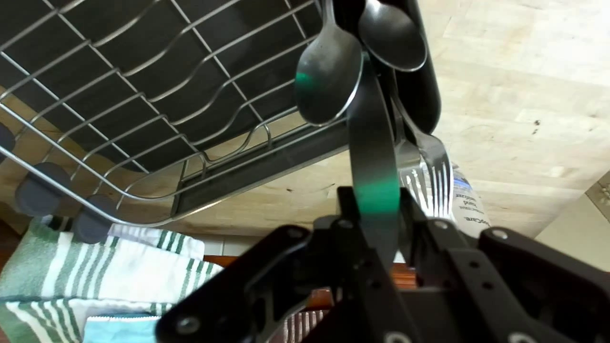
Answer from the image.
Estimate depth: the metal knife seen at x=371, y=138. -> About 152 millimetres from the camera.
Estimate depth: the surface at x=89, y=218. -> About 376 millimetres from the camera.
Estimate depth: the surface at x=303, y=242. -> About 116 millimetres from the camera.
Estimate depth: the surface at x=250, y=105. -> About 371 millimetres from the camera.
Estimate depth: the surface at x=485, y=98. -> About 452 millimetres from the camera.
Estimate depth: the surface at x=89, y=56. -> About 322 millimetres from the camera.
